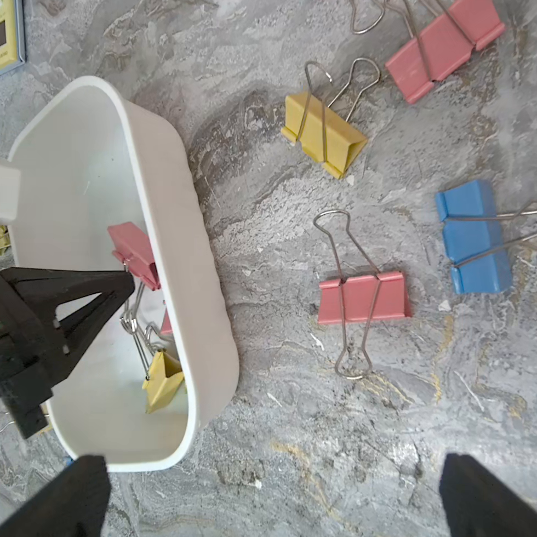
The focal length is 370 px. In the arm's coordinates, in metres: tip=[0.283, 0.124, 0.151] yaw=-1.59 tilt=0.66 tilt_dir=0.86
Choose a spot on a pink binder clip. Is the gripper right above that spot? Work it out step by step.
Pink binder clip: at (132, 245)
Where the gripper would land: (402, 344)
Offset right in the image ≈ -0.187 m
Offset up in the image ≈ 0.052 m
Image right, in the arm's axes = (cos(yaw), sin(yaw)) = (cos(-1.59), sin(-1.59)) = (-0.019, -1.000)
Image up, in the arm's axes = (-sin(yaw), cos(yaw)) = (1.000, -0.019)
Move = offset right · image right + offset up · image up = -0.187 · (-0.019, -1.000) + 0.052 · (1.000, -0.019) = (0.056, 0.186) m
New position = tip + move = (0.283, 0.124) + (0.056, 0.186) = (0.339, 0.310) m
Distance to move = √(0.056² + 0.186²) = 0.194 m
Lined up (within 0.02 m)? 0.194 ≥ 0.02, so no
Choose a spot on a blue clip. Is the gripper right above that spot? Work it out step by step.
Blue clip: at (483, 276)
Where the gripper would land: (402, 344)
Offset right in the image ≈ 0.040 m
Offset up in the image ≈ 0.041 m
Image right, in the arm's axes = (cos(yaw), sin(yaw)) = (cos(-1.59), sin(-1.59)) = (-0.019, -1.000)
Image up, in the arm's axes = (-sin(yaw), cos(yaw)) = (1.000, -0.019)
Move = offset right · image right + offset up · image up = 0.040 · (-0.019, -1.000) + 0.041 · (1.000, -0.019) = (0.040, -0.041) m
New position = tip + move = (0.283, 0.124) + (0.040, -0.041) = (0.323, 0.083) m
Distance to move = √(0.040² + (-0.041)²) = 0.057 m
Lined up (within 0.02 m)? 0.057 ≥ 0.02, so no
